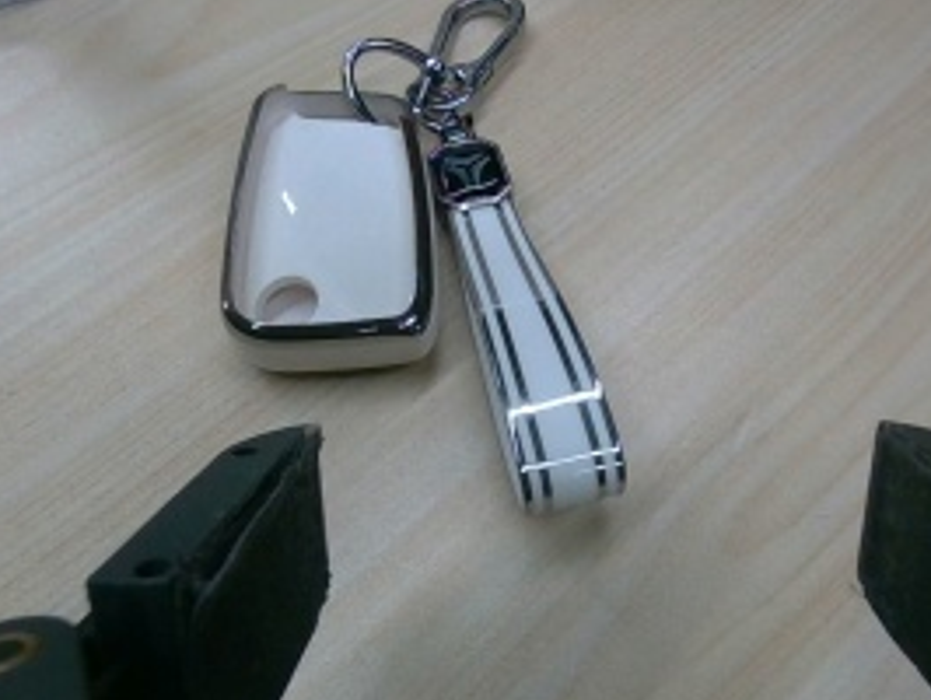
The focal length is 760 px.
- With the gripper opened to 2 centimetres, will the white key fob @ 330,229 fit between the fingers?
Options: Yes | No
- No
- Camera-to-white key fob @ 330,229 range?
Options: 8.1 centimetres | 27.6 centimetres | 15.0 centimetres
- 15.0 centimetres
